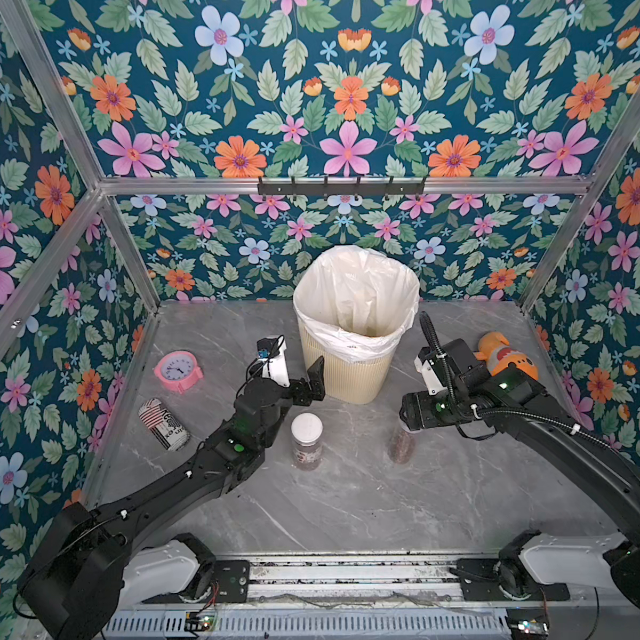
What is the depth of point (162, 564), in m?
0.566
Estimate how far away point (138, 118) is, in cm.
83.6
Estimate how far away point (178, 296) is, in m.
1.243
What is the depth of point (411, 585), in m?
0.757
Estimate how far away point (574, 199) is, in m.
0.982
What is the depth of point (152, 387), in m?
1.041
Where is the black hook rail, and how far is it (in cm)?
(293, 188), 93.8 cm
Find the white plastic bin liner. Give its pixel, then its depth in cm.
(361, 302), 98.7 cm
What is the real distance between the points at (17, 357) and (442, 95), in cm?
98.2
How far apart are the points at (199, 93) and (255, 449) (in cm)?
71.7
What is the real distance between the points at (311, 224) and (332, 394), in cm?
45.6
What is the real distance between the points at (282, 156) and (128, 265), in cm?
54.8
